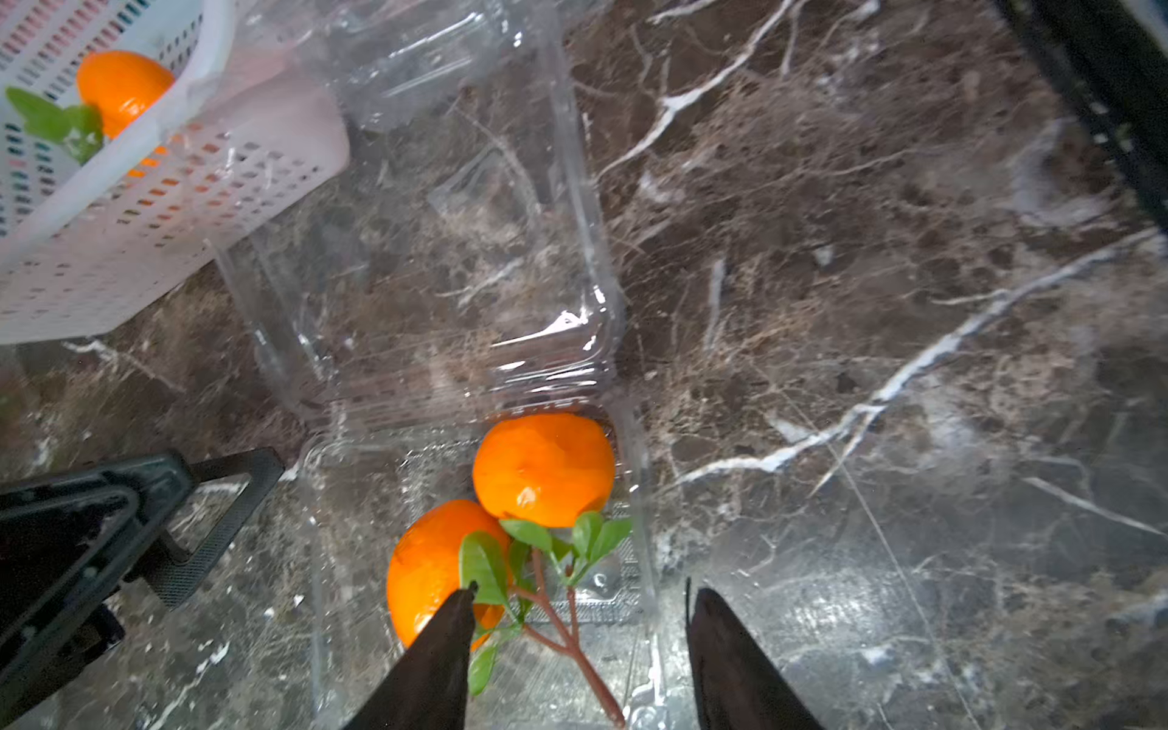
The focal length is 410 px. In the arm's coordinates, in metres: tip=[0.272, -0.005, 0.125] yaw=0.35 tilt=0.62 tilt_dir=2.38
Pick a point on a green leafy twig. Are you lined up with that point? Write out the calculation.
Green leafy twig: at (598, 536)
Spot straight below the gripper: (651, 503)
Gap right in the image ≈ -0.016 m
Gap up in the image ≈ -0.005 m
Image right, in the arm's axes = (cos(yaw), sin(yaw)) = (cos(0.35), sin(0.35)) = (0.939, 0.343)
Image up, in the arm's axes = (-sin(yaw), cos(yaw)) = (-0.343, 0.939)
Move = gap right * image right + gap up * image up = -0.016 * (0.939, 0.343) + (-0.005) * (-0.343, 0.939) = (-0.013, -0.010) m
Goal = tip + move = (0.272, -0.005) + (-0.013, -0.010) = (0.259, -0.015) m
Distance to move = sqrt((-0.013)^2 + (-0.010)^2) = 0.016 m
Lined up (within 0.02 m)? 0.016 < 0.02, so yes
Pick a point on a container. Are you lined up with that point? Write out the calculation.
Container: at (427, 295)
Spot straight below the gripper: (651, 503)
Gap right in the image ≈ -0.136 m
Gap up in the image ≈ 0.109 m
Image right, in the arm's axes = (cos(yaw), sin(yaw)) = (cos(0.35), sin(0.35)) = (0.939, 0.343)
Image up, in the arm's axes = (-sin(yaw), cos(yaw)) = (-0.343, 0.939)
Move = gap right * image right + gap up * image up = -0.136 * (0.939, 0.343) + 0.109 * (-0.343, 0.939) = (-0.165, 0.056) m
Goal = tip + move = (0.272, -0.005) + (-0.165, 0.056) = (0.107, 0.051) m
Distance to move = sqrt((-0.165)^2 + 0.056^2) = 0.174 m
Lined up (within 0.02 m)? 0.174 >= 0.02, so no
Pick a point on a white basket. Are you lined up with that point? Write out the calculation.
White basket: at (107, 229)
Spot straight below the gripper: (651, 503)
Gap right in the image ≈ -0.279 m
Gap up in the image ≈ 0.133 m
Image right, in the arm's axes = (cos(yaw), sin(yaw)) = (cos(0.35), sin(0.35)) = (0.939, 0.343)
Image up, in the arm's axes = (-sin(yaw), cos(yaw)) = (-0.343, 0.939)
Move = gap right * image right + gap up * image up = -0.279 * (0.939, 0.343) + 0.133 * (-0.343, 0.939) = (-0.308, 0.029) m
Goal = tip + move = (0.272, -0.005) + (-0.308, 0.029) = (-0.036, 0.024) m
Distance to move = sqrt((-0.308)^2 + 0.029^2) = 0.309 m
Lined up (within 0.02 m)? 0.309 >= 0.02, so no
